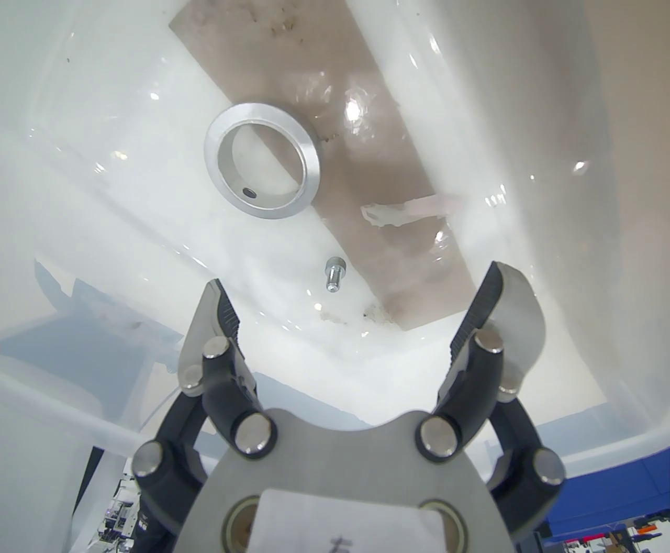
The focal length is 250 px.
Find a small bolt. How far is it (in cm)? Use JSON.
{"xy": [332, 275], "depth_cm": 15.3}
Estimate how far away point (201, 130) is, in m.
0.111
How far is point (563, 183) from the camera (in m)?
0.119
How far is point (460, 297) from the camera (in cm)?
17.7
